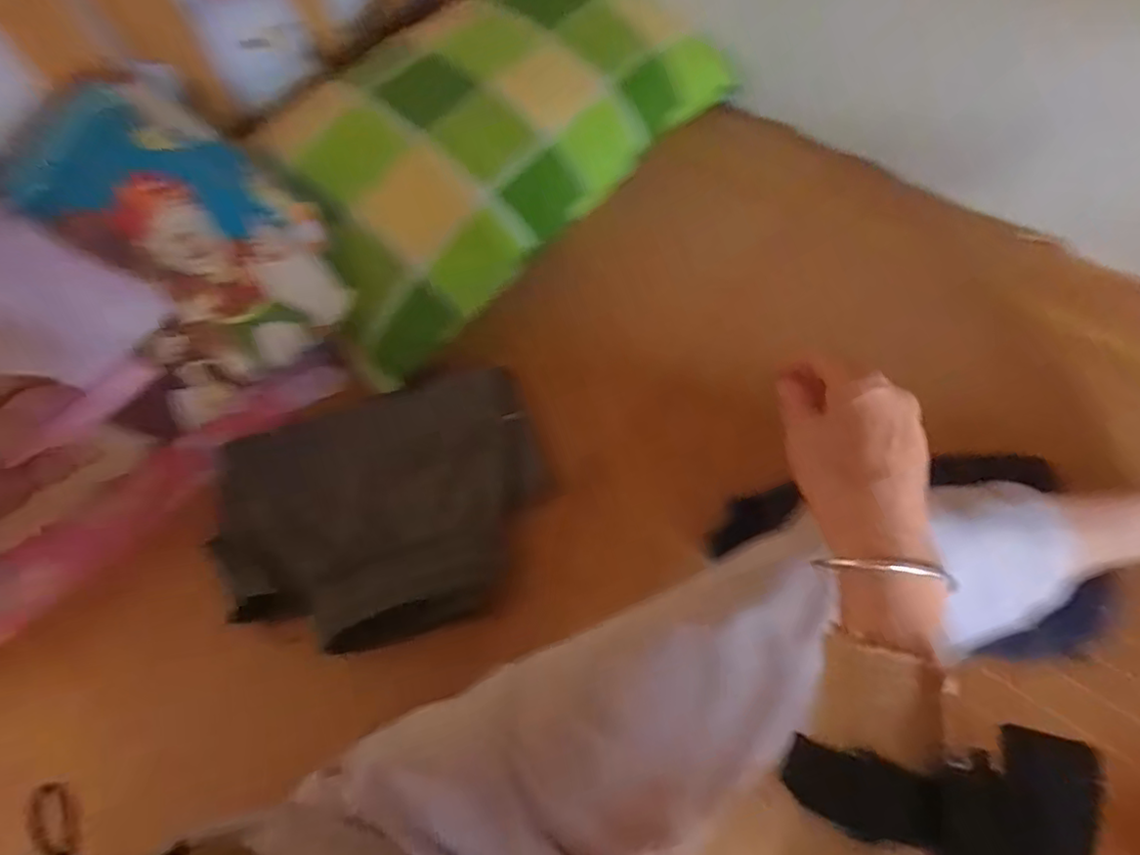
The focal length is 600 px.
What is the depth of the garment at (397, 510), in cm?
57.4
